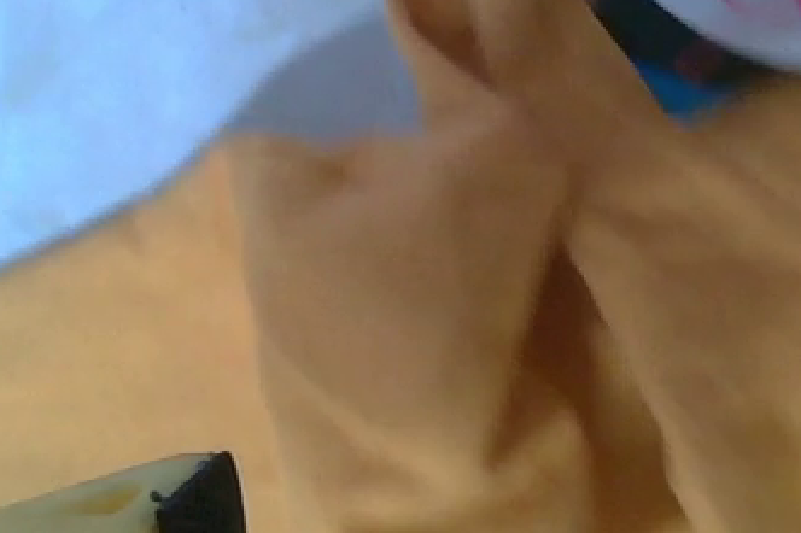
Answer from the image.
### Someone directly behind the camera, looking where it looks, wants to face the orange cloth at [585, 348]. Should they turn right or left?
right

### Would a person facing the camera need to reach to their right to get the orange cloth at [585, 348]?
no

